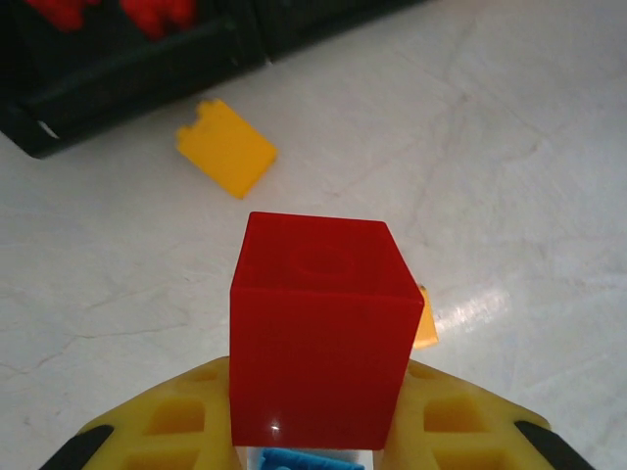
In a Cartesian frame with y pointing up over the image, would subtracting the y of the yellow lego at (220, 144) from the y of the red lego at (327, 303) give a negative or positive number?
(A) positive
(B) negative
B
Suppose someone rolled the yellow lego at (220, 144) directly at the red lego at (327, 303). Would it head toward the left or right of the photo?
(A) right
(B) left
A
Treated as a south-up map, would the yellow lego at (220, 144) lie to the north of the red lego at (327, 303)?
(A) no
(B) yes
A
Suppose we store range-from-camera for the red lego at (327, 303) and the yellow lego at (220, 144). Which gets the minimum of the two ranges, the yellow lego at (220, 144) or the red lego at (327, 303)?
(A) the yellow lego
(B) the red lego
B
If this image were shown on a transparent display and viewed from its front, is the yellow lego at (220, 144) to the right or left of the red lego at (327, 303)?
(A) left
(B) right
A
